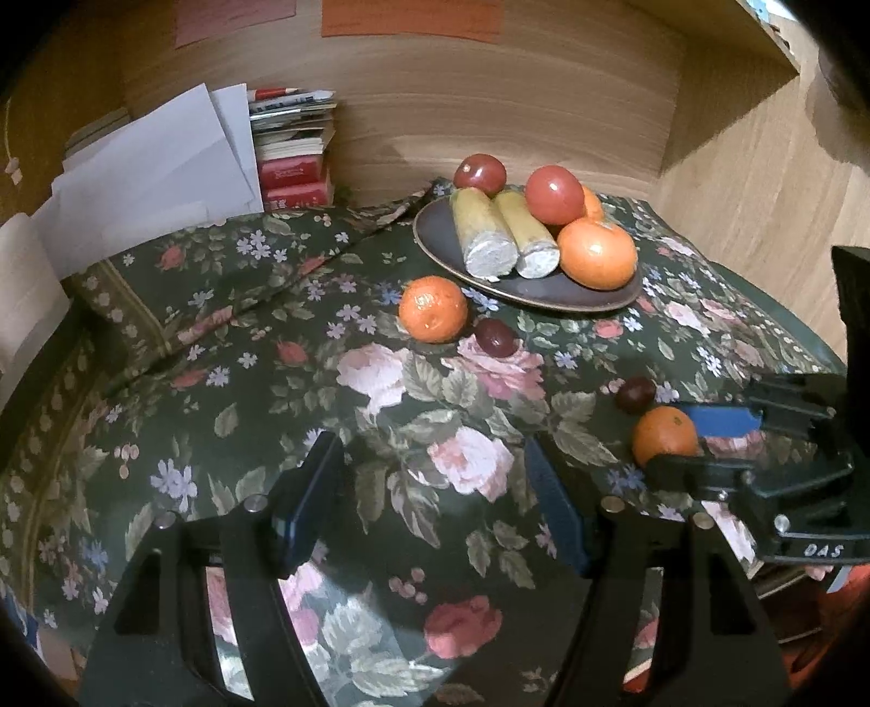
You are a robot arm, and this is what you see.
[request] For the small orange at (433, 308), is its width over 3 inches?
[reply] no
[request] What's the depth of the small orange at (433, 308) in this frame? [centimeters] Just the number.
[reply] 17.2
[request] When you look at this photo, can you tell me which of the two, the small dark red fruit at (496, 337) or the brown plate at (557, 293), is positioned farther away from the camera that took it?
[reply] brown plate
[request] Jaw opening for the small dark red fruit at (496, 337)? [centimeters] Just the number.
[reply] 2.6
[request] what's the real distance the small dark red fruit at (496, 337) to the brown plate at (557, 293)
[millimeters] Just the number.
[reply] 76
